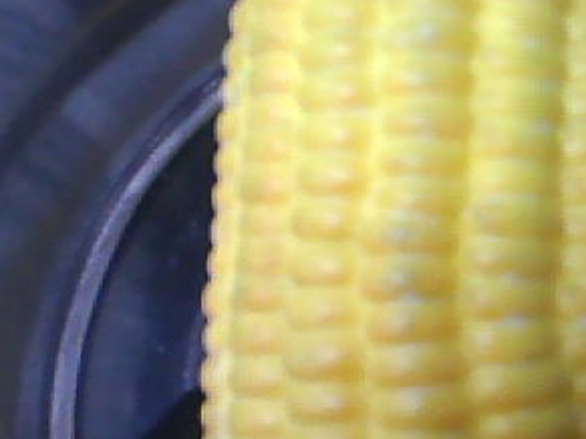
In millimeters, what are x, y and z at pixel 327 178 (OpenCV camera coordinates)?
(3, -4, 88)

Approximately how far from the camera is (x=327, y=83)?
0.293ft

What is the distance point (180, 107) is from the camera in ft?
0.742

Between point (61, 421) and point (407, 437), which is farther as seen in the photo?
point (61, 421)

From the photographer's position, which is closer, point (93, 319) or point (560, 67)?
point (560, 67)

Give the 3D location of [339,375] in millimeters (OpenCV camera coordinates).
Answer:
(4, 13, 85)

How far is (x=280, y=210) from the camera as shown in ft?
0.294

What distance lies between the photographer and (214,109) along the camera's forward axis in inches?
9.01

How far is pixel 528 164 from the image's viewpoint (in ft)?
0.284

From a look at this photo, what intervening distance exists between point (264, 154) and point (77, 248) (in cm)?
14.0

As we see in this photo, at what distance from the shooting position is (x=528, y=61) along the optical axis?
0.088 m

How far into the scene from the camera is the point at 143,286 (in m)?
0.231

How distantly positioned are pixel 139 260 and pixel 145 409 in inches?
1.33

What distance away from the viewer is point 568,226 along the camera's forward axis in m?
0.087

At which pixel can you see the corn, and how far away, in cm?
(433, 228), 8.5 cm

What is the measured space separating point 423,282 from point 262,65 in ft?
0.085
